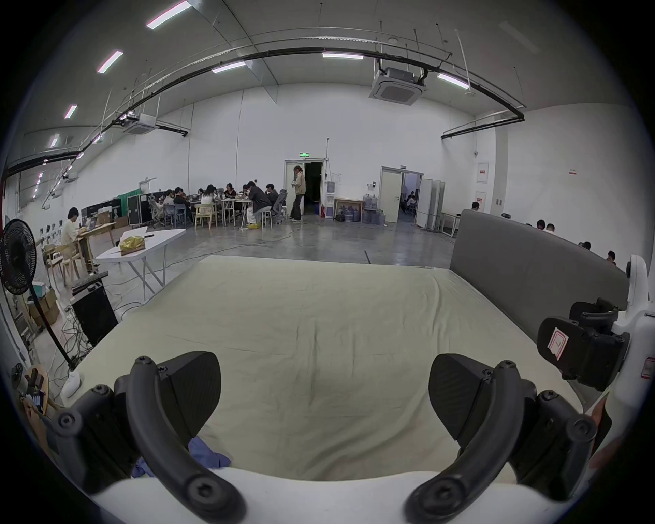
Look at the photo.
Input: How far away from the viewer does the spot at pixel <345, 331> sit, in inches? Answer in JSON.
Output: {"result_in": 28.0}
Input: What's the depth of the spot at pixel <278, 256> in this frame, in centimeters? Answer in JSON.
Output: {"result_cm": 299.4}
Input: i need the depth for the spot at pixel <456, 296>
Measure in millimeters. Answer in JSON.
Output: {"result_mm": 978}
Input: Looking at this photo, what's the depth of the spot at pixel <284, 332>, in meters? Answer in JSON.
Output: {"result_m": 0.685}
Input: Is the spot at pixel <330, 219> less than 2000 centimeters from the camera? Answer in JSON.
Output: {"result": true}
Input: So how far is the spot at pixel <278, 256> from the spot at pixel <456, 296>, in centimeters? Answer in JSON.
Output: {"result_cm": 255.3}
